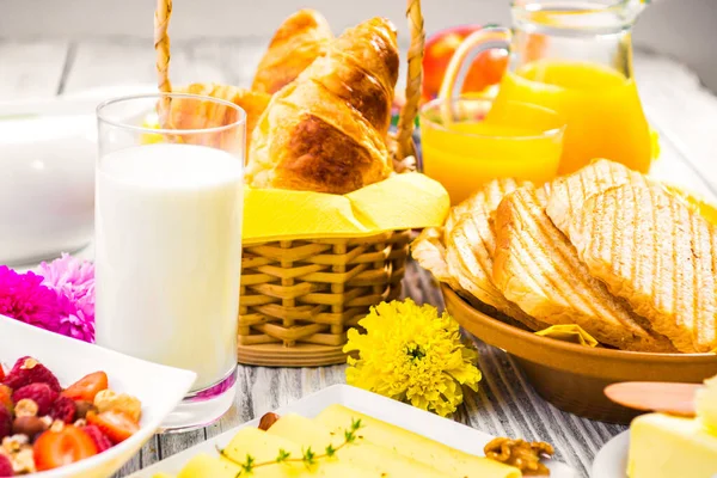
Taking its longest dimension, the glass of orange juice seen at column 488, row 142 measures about 8cm.
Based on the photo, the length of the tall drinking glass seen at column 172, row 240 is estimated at 16cm.
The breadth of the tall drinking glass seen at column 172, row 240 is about 7cm.
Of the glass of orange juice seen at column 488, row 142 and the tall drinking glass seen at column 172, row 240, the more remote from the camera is the glass of orange juice.
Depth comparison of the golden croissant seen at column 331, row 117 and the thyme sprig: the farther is the golden croissant.
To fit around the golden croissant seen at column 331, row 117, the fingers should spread 7cm.
